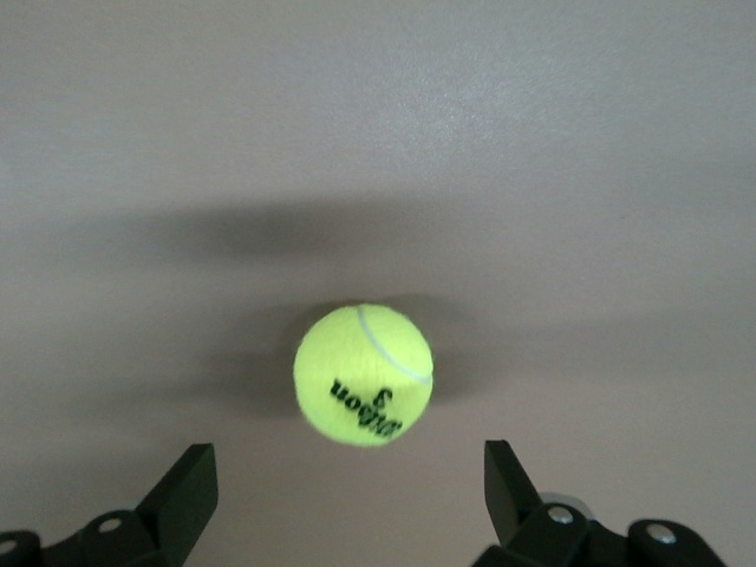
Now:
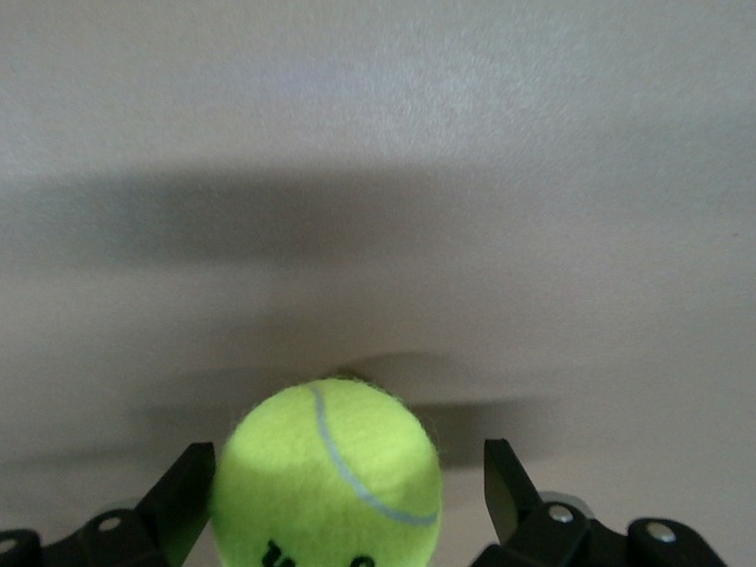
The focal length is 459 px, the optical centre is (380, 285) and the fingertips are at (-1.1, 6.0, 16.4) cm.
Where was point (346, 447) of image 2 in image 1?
[377, 333]
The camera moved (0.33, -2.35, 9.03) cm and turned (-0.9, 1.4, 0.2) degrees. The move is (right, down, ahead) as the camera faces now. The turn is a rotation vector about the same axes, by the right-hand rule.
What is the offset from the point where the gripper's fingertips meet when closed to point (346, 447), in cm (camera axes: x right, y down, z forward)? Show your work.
In image 1: (377, 333)
Lens distortion: small
Without the rotation = (377, 333) rotated by (0.9, -1.4, -0.2) degrees = (366, 326)
Shift in y = 326 - 447 = -121 px
Pixels from centre = 326 - 285 = 41 px
Depth = (focal length * move down - pixels from centre * move ahead) / shift = (459 * (-2.35) - 41 * 9.03) / (-121) = (-1078.65 - 370.23) / (-121) = -1448.88 / (-121) = 12.0 cm
Right of the camera = (x - centre x) * depth / focal length = (346 - 380) * 12.0 / 459 = -0.9 cm
Down from the camera = (y - centre y) * depth / focal length = (447 - 285) * 12.0 / 459 = 4.2 cm
Offset = (right, down, depth) - fingertips = (-0.9, 4.2, 12.0) - (-1.1, 6.0, 16.4) = (0.2, -1.8, -4.4) cm
Between the fingers? no
